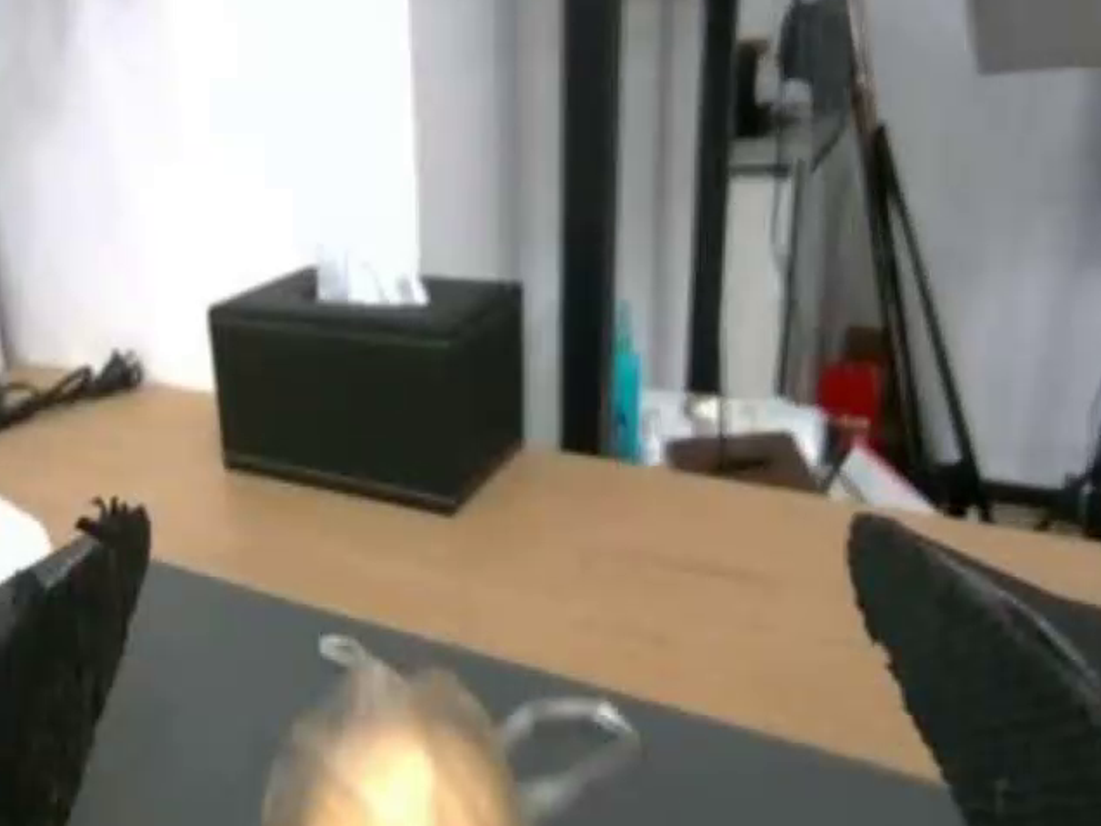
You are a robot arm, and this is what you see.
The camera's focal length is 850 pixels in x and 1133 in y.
Work out how long the black tissue box is. A rough figure will do. 0.22 m.
